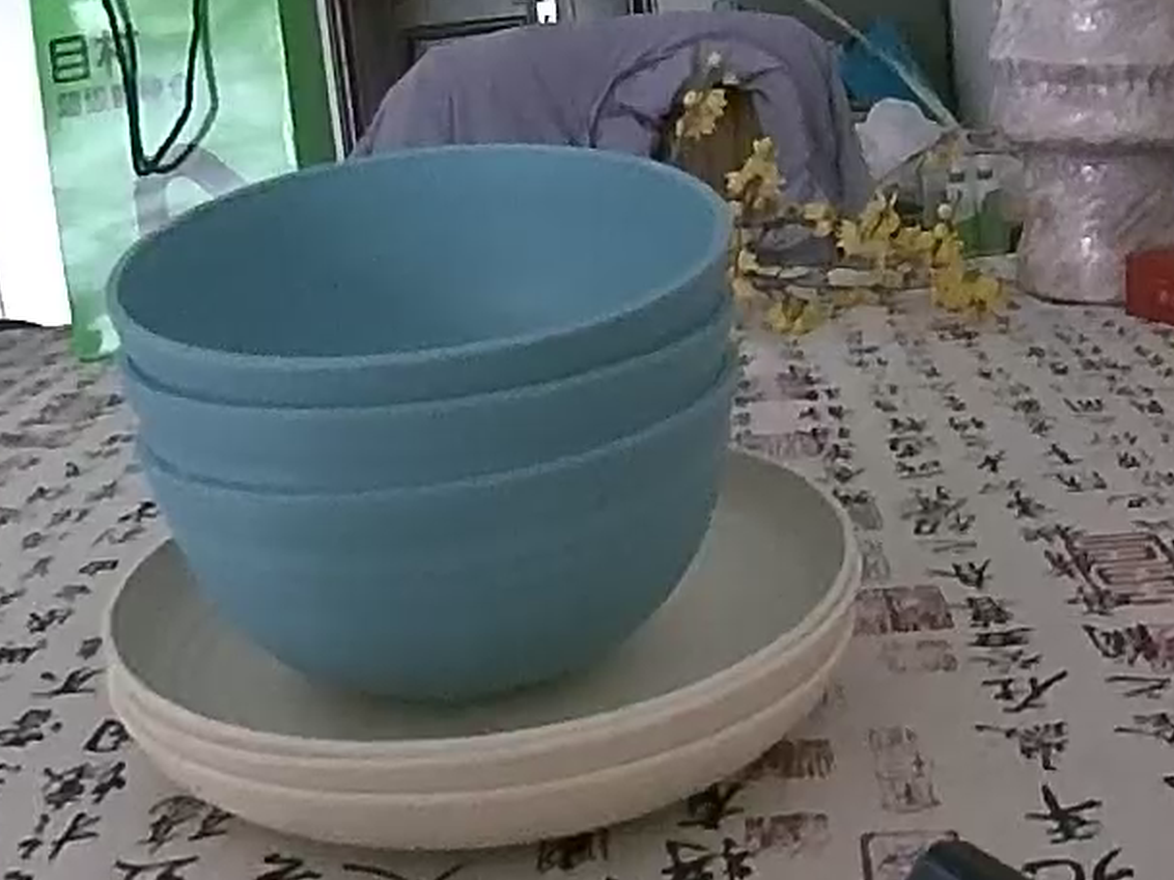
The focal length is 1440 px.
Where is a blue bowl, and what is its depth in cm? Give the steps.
Location: (472, 587)
Edges: (207, 594), (709, 522)
Span in pixels = √((709 - 207)² + (594 - 522)²) = 507 px
Physical span ≈ 12.0 cm
Depth = focal length × physical span / span in pixels = 1440 × 12.0 / 507 = 34.1 cm
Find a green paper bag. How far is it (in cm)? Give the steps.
Location: (182, 56)
Edges: (51, 154), (331, 115)
Span in pixels = √((331 - 51)² + (154 - 115)²) = 283 px
Physical span ≈ 19.2 cm
Depth = focal length × physical span / span in pixels = 1440 × 19.2 / 283 = 97.7 cm
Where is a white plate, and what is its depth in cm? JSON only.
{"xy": [504, 805], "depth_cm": 30.8}
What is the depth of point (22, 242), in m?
3.327
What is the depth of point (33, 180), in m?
3.280
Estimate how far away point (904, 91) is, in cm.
283.4
